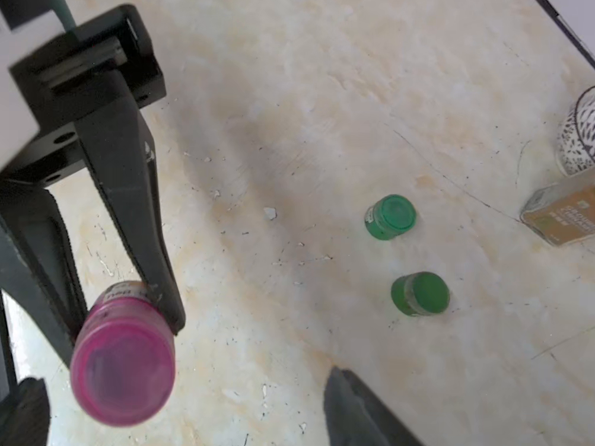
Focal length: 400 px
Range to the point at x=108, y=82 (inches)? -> Maybe 4.3 in.
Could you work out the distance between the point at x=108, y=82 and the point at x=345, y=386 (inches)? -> Approximately 3.9 in.
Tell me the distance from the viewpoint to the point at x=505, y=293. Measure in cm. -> I'd say 45.5 cm.
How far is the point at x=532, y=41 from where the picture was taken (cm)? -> About 56.8 cm from the camera.
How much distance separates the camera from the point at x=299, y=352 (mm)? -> It's 379 mm away.
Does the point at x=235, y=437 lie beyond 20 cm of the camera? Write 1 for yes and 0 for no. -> 1
